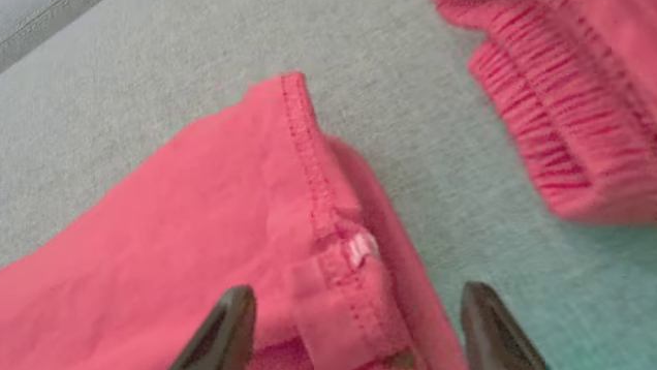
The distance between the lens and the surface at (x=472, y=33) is 6.6 in.
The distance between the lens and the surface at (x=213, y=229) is 5.4 in.
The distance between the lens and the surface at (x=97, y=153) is 8.6 in.
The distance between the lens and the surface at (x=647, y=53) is 3.7 in.
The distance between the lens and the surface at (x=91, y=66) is 10.7 in.
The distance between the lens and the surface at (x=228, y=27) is 9.0 in.
